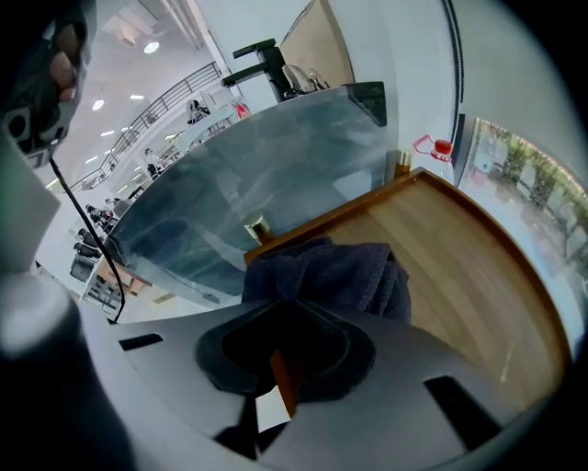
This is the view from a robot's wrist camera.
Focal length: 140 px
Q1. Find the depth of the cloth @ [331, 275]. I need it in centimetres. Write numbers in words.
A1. Ten centimetres.

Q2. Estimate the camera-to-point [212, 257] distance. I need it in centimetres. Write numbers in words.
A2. Twenty-two centimetres.

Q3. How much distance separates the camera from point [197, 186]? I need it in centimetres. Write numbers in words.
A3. Fourteen centimetres.

